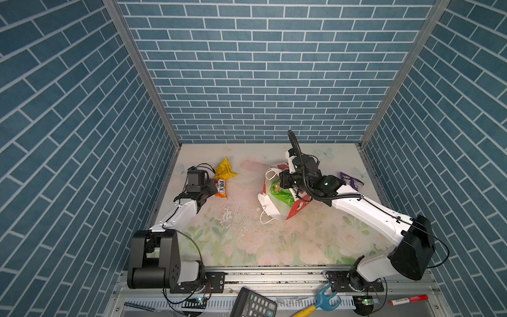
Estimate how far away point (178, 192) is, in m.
1.027
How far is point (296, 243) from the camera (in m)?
0.855
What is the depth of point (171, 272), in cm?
43.2
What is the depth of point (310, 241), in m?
0.861
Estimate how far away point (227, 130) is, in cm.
121.0
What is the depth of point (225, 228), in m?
0.897
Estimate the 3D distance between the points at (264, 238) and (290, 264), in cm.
15.0
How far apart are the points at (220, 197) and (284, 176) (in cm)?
38.8
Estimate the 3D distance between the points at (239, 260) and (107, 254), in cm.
48.6
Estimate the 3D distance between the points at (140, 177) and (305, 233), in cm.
80.2
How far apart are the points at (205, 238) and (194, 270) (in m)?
0.236
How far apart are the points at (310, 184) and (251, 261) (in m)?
0.447
